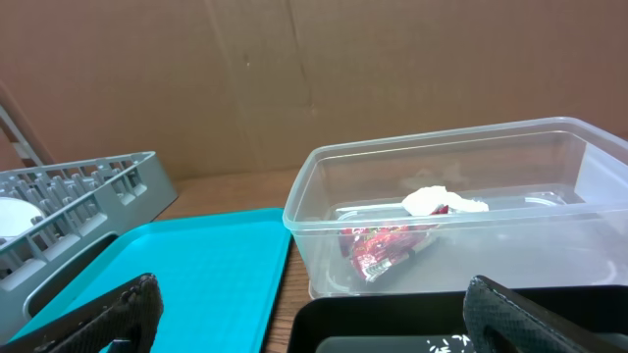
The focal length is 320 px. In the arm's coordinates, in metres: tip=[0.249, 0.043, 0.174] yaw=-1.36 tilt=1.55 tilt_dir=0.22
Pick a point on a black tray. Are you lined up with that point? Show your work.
Black tray: at (354, 324)
Where the gripper would land, going straight down: below the image
Offset right in the image ≈ 0.003 m
Offset up in the image ≈ 0.128 m
Image right, in the arm's axes = (cos(yaw), sin(yaw)) = (cos(-1.36), sin(-1.36)) = (0.209, -0.978)
Image up, in the arm's axes = (-sin(yaw), cos(yaw)) = (0.978, 0.209)
Move = offset right × image right + offset up × image up = 0.003 × (0.209, -0.978) + 0.128 × (0.978, 0.209) = (0.126, 0.024) m
Goal = tip + move = (0.249, 0.043) + (0.126, 0.024) = (0.375, 0.067) m
Length of the move = √(0.126² + 0.024²) = 0.128 m
Lined up (within 0.02 m)? 0.128 ≥ 0.02, so no
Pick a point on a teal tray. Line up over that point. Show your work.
Teal tray: at (214, 256)
Where the gripper would land, going straight down: below the image
Offset right in the image ≈ -0.180 m
Offset up in the image ≈ 0.278 m
Image right, in the arm's axes = (cos(yaw), sin(yaw)) = (cos(-1.36), sin(-1.36)) = (0.209, -0.978)
Image up, in the arm's axes = (-sin(yaw), cos(yaw)) = (0.978, 0.209)
Move = offset right × image right + offset up × image up = -0.180 × (0.209, -0.978) + 0.278 × (0.978, 0.209) = (0.234, 0.234) m
Goal = tip + move = (0.249, 0.043) + (0.234, 0.234) = (0.483, 0.277) m
Length of the move = √(0.234² + 0.234²) = 0.331 m
Lined up already (within 0.02 m)? 0.331 ≥ 0.02, so no
